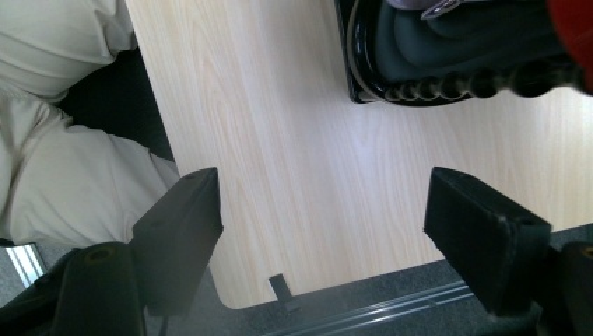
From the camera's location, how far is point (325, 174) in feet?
1.306

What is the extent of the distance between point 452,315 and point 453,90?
1232mm

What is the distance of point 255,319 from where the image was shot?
1.102m

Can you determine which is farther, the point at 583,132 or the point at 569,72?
the point at 583,132

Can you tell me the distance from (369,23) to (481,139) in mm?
242

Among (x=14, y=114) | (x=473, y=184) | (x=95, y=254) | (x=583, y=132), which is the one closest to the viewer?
(x=95, y=254)

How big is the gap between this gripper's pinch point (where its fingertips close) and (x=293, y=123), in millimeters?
278

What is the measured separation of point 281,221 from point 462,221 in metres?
0.338

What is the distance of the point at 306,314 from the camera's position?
1107mm

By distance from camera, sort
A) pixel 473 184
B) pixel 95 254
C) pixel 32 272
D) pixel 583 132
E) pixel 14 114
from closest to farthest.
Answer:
pixel 95 254 < pixel 473 184 < pixel 583 132 < pixel 14 114 < pixel 32 272

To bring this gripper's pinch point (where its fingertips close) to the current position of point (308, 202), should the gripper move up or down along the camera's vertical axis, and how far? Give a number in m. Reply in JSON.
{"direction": "down", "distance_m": 0.040}

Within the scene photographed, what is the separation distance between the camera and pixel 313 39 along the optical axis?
0.363 meters

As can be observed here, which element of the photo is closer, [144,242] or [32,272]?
[144,242]

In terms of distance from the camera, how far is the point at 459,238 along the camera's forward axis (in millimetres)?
83

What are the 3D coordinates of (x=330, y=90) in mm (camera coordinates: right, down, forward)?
(43, -95, 376)

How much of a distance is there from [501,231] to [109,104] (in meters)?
0.629

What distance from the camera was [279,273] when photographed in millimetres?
425

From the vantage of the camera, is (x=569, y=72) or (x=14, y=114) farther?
(x=14, y=114)

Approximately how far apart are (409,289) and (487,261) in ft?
3.855

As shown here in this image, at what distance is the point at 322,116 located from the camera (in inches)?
15.06

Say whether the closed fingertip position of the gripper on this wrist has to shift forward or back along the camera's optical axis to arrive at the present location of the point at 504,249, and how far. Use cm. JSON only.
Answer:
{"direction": "back", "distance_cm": 4.5}

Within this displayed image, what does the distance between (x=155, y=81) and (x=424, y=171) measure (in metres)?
0.358

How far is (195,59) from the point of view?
362 mm

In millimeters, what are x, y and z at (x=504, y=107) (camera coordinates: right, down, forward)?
(269, -78, 390)

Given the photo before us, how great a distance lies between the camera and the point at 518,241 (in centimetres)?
6.5

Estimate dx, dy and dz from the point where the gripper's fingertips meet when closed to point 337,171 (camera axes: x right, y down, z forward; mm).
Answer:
(45, -1, 285)

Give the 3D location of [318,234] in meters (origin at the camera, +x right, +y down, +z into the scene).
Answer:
(0.030, 0.091, 0.415)
